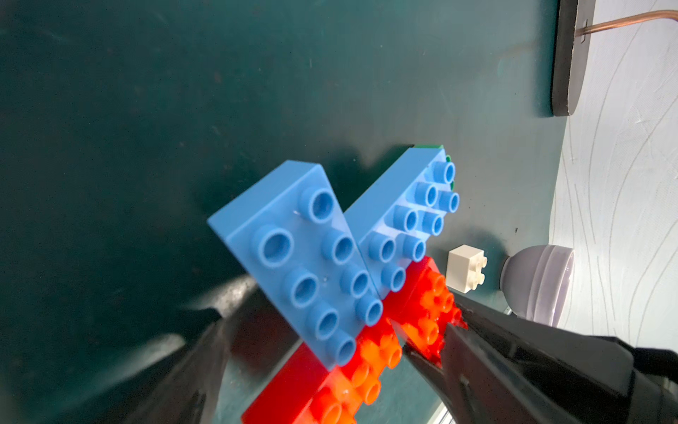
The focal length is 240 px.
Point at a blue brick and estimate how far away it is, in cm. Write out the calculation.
Location: (281, 225)
Endpoints: (268, 298), (350, 231)
Size in the image = sqrt((350 - 268)^2 + (298 - 231)^2) = 106 px
Actual size: about 2.8 cm
Distance = focal length * actual size / size in the image = 240 * 2.8 / 106 = 6.3 cm
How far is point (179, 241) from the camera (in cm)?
8.1
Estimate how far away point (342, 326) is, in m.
0.08
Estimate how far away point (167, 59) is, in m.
0.07
